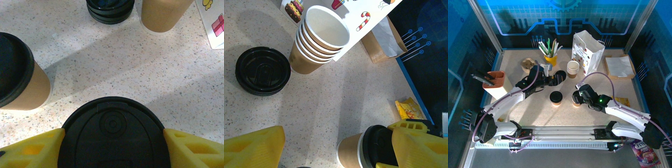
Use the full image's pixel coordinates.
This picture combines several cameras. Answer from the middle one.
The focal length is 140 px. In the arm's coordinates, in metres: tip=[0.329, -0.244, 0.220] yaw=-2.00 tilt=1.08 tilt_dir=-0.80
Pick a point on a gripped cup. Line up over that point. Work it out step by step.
Gripped cup: pixel (358, 152)
Going straight down, the gripper lands at: (273, 147)
Error right in the picture: about 0.120 m
Error up in the picture: about -0.007 m
Picture right, in the arm's axes = (cos(yaw), sin(yaw)) = (cos(-2.00), sin(-2.00)) = (-0.416, -0.909)
Picture up, in the arm's axes = (-sin(yaw), cos(yaw)) = (0.909, -0.416)
Move = error right * picture right + error up * picture up = 0.120 * (-0.416, -0.909) + (-0.007) * (0.909, -0.416) = (-0.056, -0.106) m
Goal = tip + move = (0.329, -0.244) + (-0.056, -0.106) = (0.273, -0.350) m
Length of the move = sqrt((-0.056)^2 + (-0.106)^2) = 0.120 m
Lined up to begin with (within 0.02 m)? 0.120 >= 0.02, so no
